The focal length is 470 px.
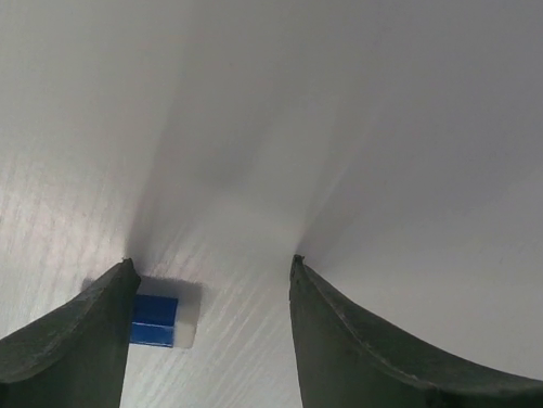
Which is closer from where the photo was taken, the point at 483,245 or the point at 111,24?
the point at 111,24

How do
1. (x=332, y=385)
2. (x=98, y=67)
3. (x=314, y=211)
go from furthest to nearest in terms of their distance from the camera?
1. (x=314, y=211)
2. (x=98, y=67)
3. (x=332, y=385)

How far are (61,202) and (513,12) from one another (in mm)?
131

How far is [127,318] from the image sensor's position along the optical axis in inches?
5.08

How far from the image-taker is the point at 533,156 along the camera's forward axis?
0.461ft

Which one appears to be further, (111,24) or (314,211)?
(314,211)

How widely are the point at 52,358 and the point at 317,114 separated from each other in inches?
3.54

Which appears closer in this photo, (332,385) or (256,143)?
(332,385)

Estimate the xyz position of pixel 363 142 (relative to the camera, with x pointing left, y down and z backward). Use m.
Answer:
(-0.025, -0.017, -0.134)

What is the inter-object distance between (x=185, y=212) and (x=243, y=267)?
2.7cm

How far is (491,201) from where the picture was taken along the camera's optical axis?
0.479ft

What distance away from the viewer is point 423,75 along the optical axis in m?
0.13

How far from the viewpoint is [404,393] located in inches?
2.45

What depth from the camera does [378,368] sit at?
0.240 ft

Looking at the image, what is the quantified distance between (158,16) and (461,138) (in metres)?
0.09

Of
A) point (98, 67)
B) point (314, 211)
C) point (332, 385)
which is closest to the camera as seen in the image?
point (332, 385)

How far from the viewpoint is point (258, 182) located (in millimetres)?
137

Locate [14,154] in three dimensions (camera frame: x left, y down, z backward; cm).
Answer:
(7.4, -1.4, -12.8)

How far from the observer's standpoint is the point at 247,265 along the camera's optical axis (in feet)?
0.49

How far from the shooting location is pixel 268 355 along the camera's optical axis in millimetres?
168

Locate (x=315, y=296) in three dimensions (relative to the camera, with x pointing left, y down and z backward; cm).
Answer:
(-1.0, 2.2, -11.3)
